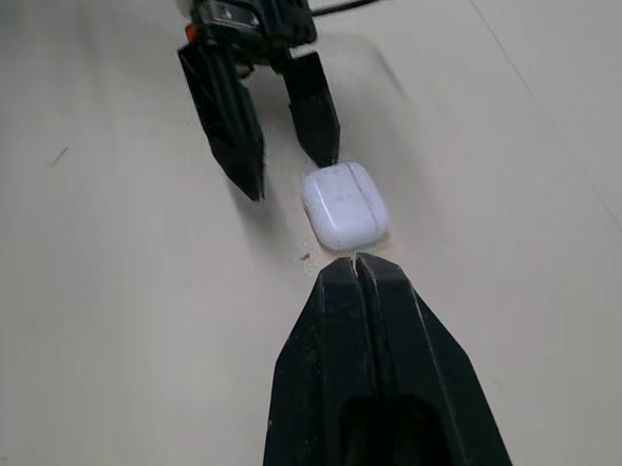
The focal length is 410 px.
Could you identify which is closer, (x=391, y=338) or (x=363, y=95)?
(x=391, y=338)

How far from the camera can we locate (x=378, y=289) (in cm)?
7.3

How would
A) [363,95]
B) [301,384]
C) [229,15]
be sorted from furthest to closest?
[363,95]
[229,15]
[301,384]

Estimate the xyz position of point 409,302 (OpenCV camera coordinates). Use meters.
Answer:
(0.017, 0.012, 0.072)

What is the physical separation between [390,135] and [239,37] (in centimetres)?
12.9

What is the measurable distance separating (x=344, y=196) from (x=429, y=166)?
0.074 metres

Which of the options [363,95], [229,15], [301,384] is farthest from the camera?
[363,95]

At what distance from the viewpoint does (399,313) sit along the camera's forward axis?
0.069m

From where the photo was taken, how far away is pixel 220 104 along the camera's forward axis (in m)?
0.190

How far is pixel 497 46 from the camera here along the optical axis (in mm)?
354

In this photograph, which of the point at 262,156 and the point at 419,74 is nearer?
the point at 262,156

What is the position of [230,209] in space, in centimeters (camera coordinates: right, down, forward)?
(-4.8, -1.4, 24.6)

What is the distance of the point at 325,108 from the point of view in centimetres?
25.1

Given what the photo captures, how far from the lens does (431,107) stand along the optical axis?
306mm

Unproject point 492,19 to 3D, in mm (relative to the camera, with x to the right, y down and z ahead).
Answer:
(168, -198, 369)

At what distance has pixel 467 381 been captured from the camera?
6.2 cm

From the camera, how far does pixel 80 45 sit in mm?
273

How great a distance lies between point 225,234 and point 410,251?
11.0 centimetres

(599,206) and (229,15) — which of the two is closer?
(229,15)

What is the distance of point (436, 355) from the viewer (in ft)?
0.212

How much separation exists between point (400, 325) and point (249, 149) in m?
0.144

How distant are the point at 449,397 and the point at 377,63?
0.299 m

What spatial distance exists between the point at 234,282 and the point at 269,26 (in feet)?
0.436
